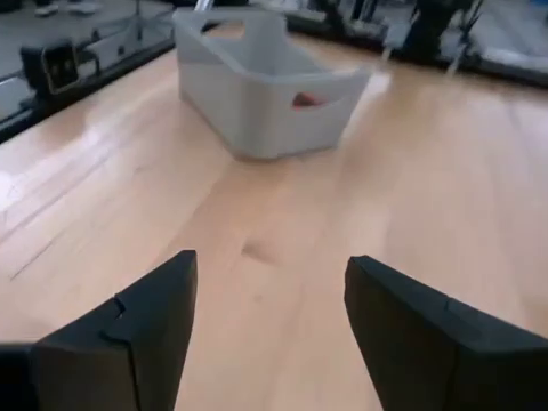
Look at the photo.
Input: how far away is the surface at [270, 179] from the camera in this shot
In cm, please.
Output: It's roughly 32.2 cm from the lens.
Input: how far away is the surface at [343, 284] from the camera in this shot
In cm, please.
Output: It's roughly 24.8 cm from the lens.
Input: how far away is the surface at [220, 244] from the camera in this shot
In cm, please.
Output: It's roughly 25.4 cm from the lens.
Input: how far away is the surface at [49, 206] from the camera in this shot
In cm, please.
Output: It's roughly 25.2 cm from the lens.
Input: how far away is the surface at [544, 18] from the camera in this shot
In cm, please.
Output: It's roughly 546.1 cm from the lens.
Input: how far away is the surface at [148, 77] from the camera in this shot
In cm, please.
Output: It's roughly 44.1 cm from the lens.
